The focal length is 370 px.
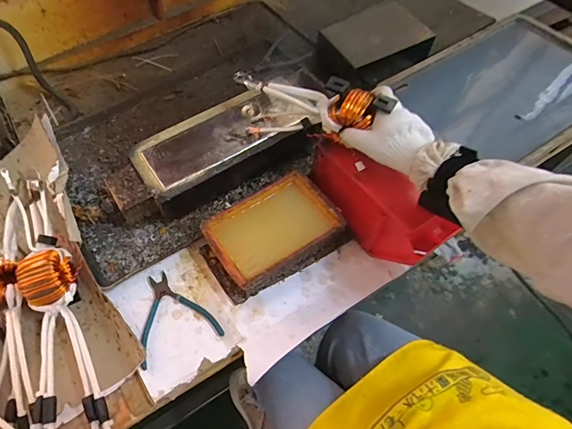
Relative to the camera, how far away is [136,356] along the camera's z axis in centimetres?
52.6

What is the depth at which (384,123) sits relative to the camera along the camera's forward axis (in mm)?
534

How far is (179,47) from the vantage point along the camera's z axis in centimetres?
94.5

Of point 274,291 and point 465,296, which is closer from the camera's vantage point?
point 274,291

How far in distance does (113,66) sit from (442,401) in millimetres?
981

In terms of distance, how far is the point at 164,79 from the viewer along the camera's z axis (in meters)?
0.866

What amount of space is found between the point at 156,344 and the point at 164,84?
1.980ft

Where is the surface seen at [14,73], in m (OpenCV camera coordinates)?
(-0.668, -0.348, 0.832)

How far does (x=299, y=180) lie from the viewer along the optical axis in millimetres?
646

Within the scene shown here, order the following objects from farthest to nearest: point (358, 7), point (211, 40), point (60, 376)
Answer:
point (358, 7) > point (211, 40) > point (60, 376)

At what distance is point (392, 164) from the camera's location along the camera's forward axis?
0.537 m

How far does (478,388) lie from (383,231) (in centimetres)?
24.8

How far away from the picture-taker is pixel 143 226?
0.649m

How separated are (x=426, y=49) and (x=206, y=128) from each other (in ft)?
1.920

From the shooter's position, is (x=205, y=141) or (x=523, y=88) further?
(x=523, y=88)

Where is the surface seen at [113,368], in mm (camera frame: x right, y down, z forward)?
(-269, 239, 545)

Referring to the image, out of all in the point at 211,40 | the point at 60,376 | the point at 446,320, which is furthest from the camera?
the point at 446,320

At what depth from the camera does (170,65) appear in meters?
0.904

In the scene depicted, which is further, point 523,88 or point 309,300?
point 523,88

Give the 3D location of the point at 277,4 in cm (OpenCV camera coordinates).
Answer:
(-3.0, -61.3, 109.1)

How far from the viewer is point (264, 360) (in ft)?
1.749

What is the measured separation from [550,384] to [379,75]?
4.034ft

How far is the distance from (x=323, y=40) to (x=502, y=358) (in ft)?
4.206
